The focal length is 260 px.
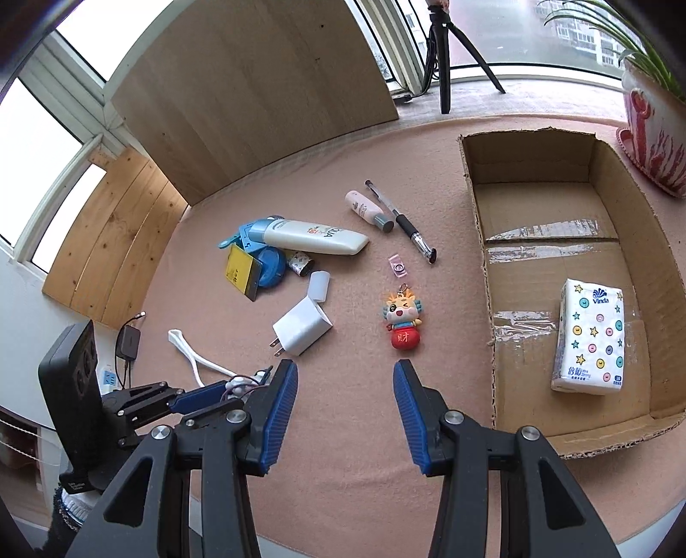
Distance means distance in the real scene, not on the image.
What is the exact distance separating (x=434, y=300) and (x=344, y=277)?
9.4 cm

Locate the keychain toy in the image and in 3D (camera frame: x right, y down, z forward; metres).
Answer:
(403,320), at (0.046, 0.018, 0.205)

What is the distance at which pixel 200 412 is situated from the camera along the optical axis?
16.4cm

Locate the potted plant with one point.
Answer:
[651,128]

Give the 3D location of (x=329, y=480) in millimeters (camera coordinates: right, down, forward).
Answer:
(-13, 154, 184)

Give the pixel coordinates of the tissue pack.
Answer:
(590, 338)

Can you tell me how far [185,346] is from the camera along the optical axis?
12.89 inches

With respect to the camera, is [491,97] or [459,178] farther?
[491,97]

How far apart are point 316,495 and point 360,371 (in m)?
0.119

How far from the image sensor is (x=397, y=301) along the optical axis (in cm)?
21.1

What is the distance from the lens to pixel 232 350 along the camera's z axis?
29.4 centimetres

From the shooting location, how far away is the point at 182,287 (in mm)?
417

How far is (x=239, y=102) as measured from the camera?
36.1 cm

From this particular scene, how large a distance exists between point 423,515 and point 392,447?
0.064 meters

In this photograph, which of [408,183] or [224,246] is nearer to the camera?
[408,183]

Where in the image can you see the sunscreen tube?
(312,235)

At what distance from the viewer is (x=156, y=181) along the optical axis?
53.5 centimetres

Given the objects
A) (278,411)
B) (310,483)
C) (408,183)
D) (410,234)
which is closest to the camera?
(278,411)

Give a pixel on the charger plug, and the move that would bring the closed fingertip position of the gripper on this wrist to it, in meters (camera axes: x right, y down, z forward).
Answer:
(302, 330), offset (-0.038, -0.007, 0.103)

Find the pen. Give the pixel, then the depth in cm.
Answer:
(401,223), 25.6 cm

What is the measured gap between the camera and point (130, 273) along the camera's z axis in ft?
1.541

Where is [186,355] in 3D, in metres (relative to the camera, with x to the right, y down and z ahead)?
(-0.222, 0.081, 0.320)

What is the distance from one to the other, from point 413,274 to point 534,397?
0.490 feet
